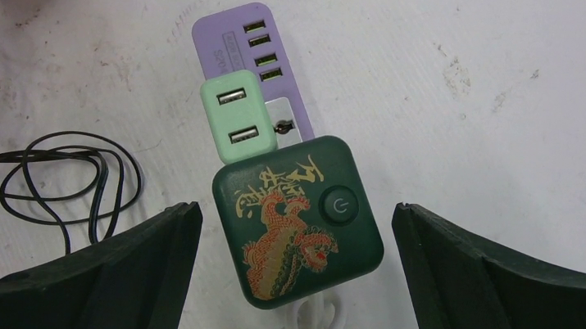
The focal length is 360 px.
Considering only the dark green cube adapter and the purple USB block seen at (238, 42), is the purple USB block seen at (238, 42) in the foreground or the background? The background
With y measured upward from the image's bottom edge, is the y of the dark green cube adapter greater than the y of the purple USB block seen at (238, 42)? No
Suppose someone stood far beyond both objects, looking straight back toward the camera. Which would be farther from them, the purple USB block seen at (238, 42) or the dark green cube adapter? The dark green cube adapter
